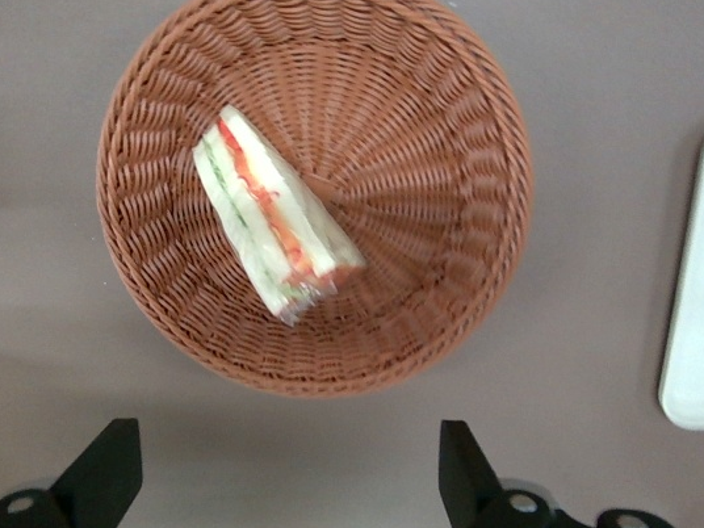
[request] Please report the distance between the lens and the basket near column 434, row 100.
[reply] Roughly 36.7 cm
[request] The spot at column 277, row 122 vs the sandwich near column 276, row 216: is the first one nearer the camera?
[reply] No
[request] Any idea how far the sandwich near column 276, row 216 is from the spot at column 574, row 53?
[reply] Roughly 24.9 cm
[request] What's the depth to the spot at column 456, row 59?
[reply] Roughly 32.2 cm
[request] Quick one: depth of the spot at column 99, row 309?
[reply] Roughly 41.9 cm
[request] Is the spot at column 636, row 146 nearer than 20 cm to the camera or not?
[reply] No
